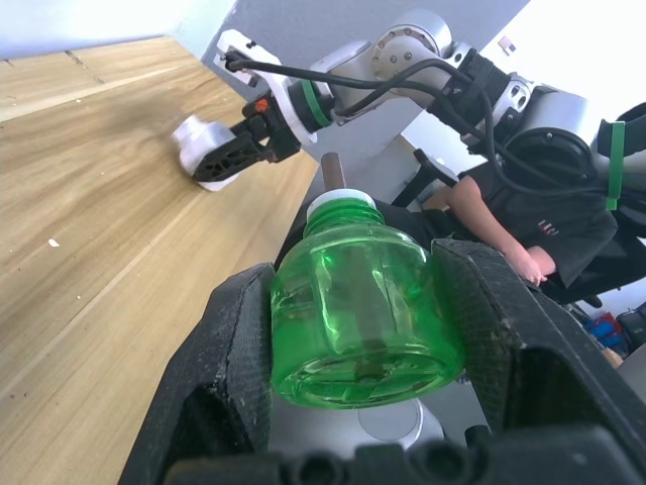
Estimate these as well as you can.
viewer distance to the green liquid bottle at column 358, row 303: 0.077m
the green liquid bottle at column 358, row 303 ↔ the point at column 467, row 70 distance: 0.284m
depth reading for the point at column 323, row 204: 0.116m
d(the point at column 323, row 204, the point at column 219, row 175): 0.284m
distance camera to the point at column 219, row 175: 0.377m
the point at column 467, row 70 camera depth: 0.300m
